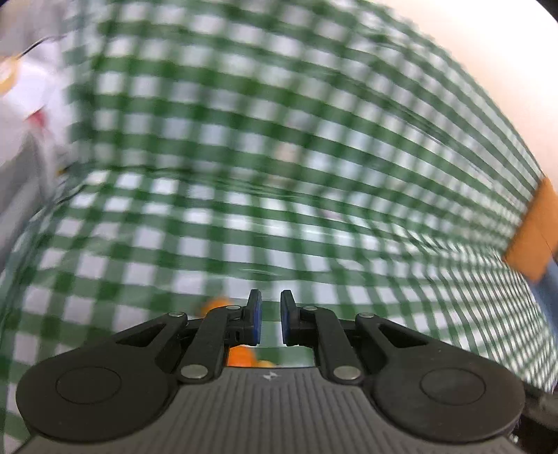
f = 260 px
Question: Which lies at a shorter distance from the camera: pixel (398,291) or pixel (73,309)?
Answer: Going with pixel (73,309).

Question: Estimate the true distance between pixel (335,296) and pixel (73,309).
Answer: Somewhere around 33.5 centimeters.

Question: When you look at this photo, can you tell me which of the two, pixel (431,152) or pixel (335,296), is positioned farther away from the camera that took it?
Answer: It would be pixel (431,152).

